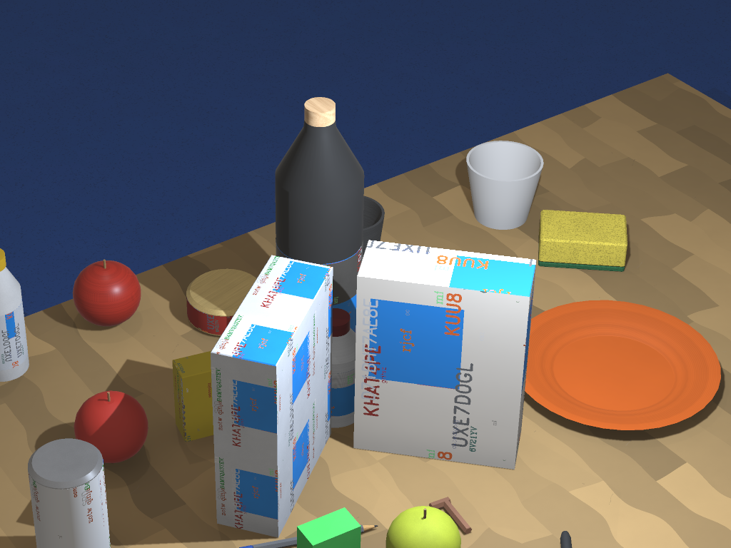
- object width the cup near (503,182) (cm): 8
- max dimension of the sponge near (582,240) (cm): 10
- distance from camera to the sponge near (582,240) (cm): 206
